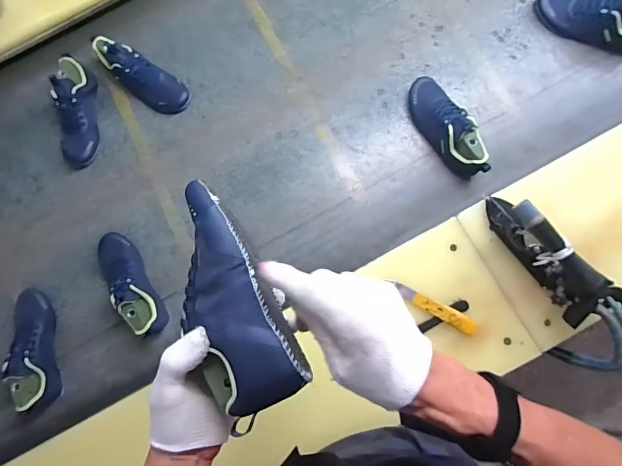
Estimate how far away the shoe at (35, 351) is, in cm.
71.8
